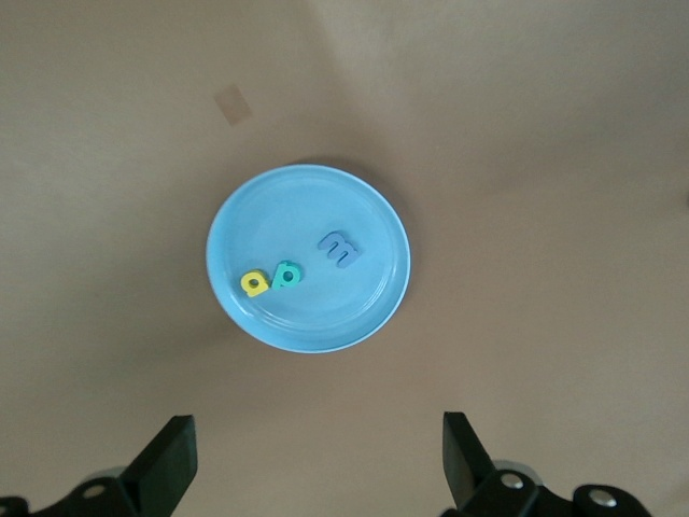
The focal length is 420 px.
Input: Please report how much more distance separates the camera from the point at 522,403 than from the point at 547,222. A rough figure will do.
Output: 88 mm
